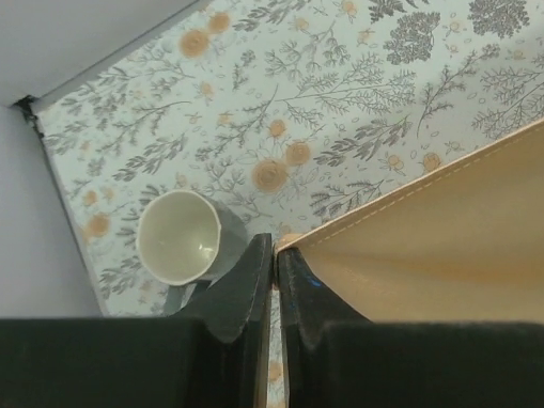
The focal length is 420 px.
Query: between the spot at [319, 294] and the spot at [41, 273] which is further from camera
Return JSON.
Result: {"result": "spot at [41, 273]"}
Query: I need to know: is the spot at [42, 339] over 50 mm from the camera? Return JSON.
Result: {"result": false}
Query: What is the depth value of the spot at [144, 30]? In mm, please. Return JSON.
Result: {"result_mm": 550}
